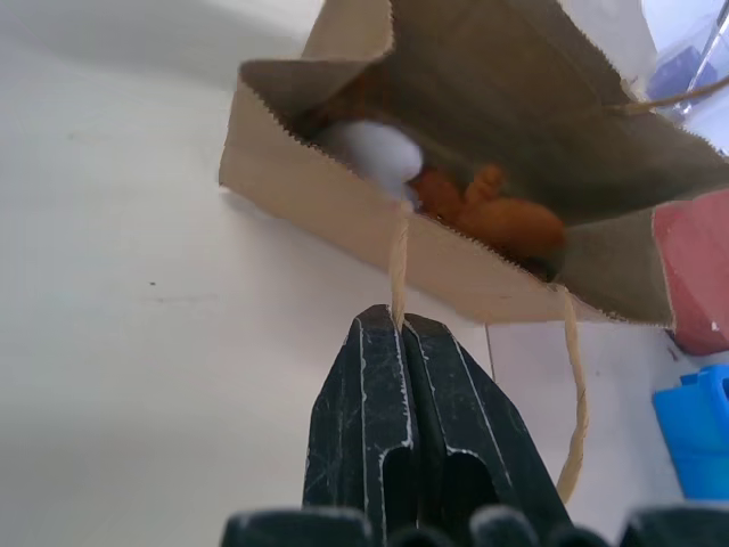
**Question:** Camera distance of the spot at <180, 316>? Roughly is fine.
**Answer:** About 9 in

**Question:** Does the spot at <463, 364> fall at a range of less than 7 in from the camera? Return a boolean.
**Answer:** True

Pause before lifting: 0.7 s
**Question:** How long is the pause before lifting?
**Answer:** 0.7 s

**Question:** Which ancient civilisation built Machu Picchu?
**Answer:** The Inca

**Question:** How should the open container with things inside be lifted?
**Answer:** Raise it slowly and keep it upright so the contents don't fall out and nothing tears.

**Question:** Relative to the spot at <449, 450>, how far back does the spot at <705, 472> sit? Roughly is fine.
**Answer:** About 13 in

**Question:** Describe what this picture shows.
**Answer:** A black gripper pinches the cord handle of an open brown paper bag holding orange and white items, with red and blue objects off to the right on a pale surface.

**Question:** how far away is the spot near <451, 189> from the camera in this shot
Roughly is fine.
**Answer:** About 12 in

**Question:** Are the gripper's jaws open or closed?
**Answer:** The jaws are closed.

